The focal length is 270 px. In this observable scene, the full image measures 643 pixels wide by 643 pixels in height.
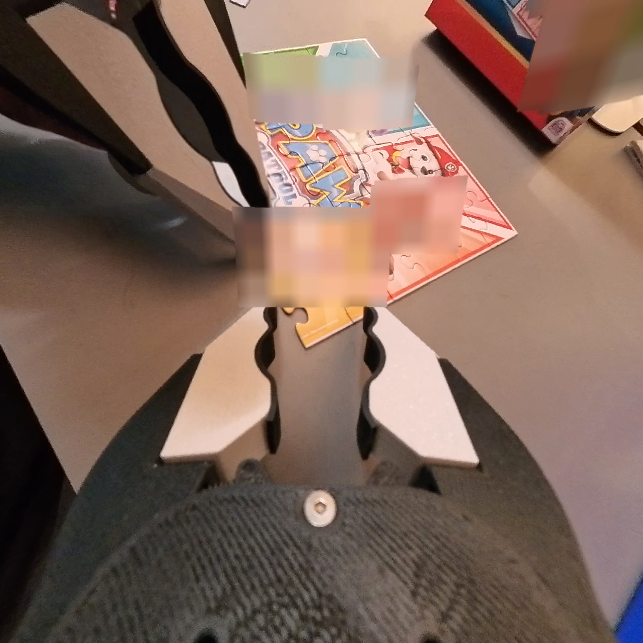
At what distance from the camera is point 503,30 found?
234 millimetres

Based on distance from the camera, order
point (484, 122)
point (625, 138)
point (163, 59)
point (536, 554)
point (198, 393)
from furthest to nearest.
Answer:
point (625, 138) → point (484, 122) → point (163, 59) → point (198, 393) → point (536, 554)

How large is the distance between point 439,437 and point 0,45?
0.150 meters

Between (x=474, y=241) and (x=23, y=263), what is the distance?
280mm

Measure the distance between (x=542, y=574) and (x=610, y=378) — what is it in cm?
22.3

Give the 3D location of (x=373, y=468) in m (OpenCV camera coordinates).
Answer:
(0.027, 0.077, 0.142)

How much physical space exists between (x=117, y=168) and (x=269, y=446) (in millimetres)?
158

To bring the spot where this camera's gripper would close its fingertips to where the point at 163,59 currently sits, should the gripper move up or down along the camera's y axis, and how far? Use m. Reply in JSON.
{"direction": "up", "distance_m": 0.091}

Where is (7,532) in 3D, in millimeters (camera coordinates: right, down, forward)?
(-165, 111, 142)

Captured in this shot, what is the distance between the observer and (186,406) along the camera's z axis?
0.074 metres

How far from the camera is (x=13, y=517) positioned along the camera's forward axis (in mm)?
144

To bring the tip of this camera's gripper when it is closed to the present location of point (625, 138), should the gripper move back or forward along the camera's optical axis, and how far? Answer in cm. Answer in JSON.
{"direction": "forward", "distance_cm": 14.4}

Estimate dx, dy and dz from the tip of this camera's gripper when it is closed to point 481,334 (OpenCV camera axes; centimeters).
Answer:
(10.8, 2.3, 2.9)

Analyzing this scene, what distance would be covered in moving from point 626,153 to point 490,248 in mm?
243

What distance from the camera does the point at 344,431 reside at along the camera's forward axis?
14.5 cm

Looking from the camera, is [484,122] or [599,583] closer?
[599,583]

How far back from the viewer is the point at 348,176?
201 millimetres

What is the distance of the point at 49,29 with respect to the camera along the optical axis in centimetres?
7.6

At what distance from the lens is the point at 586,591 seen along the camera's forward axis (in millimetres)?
44

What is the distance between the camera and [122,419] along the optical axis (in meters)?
0.127

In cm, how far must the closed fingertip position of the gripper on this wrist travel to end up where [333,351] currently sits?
3.3

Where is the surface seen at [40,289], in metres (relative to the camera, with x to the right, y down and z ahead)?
(-0.142, -0.016, 0.137)

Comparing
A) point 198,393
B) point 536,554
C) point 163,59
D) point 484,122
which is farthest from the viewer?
point 484,122

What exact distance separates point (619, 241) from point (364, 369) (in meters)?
0.272

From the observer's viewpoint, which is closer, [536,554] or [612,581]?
[536,554]

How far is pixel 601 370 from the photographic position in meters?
0.192

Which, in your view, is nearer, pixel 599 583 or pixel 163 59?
pixel 163 59
